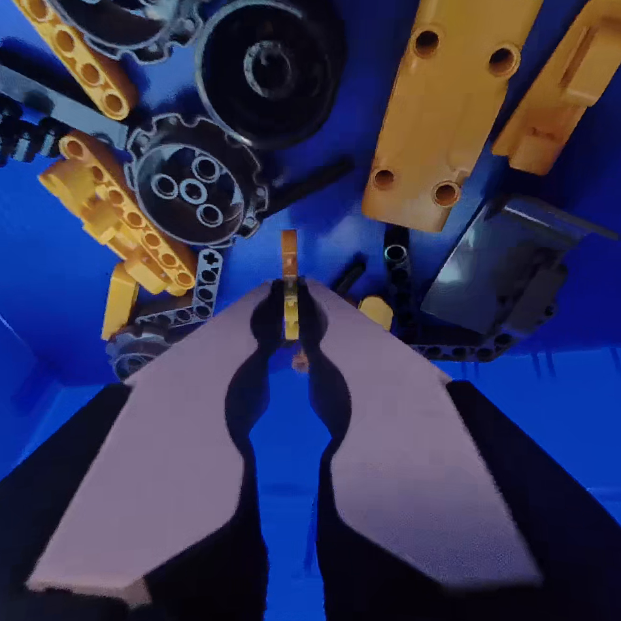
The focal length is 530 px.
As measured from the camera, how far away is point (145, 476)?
0.076 m

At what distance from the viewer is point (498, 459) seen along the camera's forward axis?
81mm

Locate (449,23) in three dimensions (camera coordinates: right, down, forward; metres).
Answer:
(0.028, -0.058, 0.112)

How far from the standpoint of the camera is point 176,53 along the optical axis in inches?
5.15

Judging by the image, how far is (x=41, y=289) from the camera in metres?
0.194

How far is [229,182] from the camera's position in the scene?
0.151m

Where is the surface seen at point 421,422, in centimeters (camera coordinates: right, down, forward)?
(1.8, 1.9, 8.7)

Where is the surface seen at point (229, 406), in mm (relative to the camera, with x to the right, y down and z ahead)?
(-14, 17, 90)

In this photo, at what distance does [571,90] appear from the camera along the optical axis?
11.6 centimetres

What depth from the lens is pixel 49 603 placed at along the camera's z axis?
0.195 feet

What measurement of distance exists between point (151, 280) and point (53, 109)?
0.057 meters

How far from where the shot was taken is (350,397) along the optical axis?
9.5 centimetres

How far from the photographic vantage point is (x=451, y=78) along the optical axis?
0.389 feet
